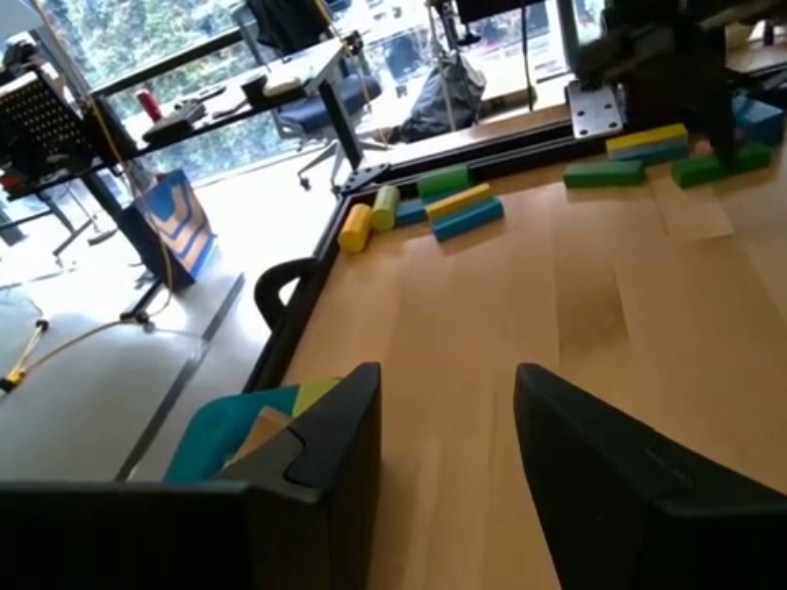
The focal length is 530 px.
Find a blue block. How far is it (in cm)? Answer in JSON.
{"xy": [482, 212], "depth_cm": 54.9}
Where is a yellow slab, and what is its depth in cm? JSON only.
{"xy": [671, 131], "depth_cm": 53.4}
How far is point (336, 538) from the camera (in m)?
0.065
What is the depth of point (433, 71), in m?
3.181
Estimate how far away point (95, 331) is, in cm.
279.5
